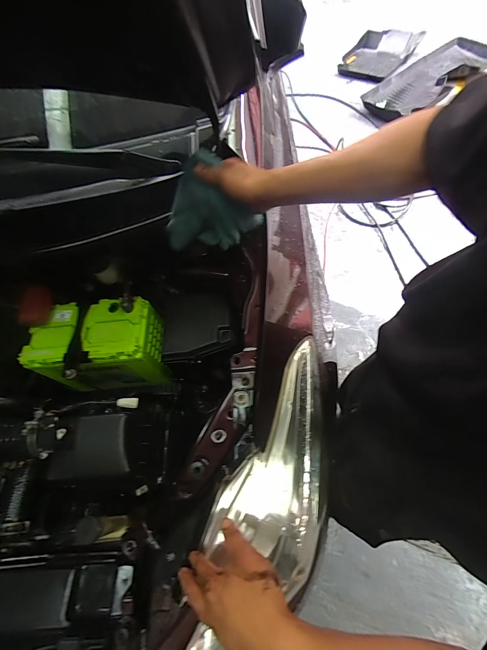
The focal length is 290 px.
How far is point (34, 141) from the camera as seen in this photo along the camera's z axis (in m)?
0.54

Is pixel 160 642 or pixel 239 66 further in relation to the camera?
pixel 239 66

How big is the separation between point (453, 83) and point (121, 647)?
287.1 cm

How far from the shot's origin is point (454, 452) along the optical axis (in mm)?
234

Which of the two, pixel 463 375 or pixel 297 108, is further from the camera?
pixel 297 108

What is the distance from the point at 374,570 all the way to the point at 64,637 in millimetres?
1026

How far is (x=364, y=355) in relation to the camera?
1315 millimetres

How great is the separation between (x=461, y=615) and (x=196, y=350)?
1.27 metres

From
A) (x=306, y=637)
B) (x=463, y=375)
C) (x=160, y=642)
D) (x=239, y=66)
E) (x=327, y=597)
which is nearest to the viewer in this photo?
(x=463, y=375)

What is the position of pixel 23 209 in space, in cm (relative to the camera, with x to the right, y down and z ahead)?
(-39.2, -20.6, 51.0)

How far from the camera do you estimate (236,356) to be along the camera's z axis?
1.564ft

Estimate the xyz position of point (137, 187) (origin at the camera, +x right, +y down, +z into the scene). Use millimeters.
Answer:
(-194, -251, 523)

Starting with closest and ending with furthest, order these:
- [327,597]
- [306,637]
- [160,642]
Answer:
[306,637], [160,642], [327,597]

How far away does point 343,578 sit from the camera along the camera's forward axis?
99.3 cm

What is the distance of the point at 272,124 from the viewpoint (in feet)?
2.09

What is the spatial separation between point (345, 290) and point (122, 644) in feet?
4.78

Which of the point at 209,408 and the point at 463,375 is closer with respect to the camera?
the point at 463,375

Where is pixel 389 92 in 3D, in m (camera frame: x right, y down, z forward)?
(1.005, -1.598, 1.969)

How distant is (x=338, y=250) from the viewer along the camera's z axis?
1545mm

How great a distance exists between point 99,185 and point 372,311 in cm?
131.6

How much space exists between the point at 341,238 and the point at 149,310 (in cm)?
126.0

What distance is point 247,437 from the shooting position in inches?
17.83

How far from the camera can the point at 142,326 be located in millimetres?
555
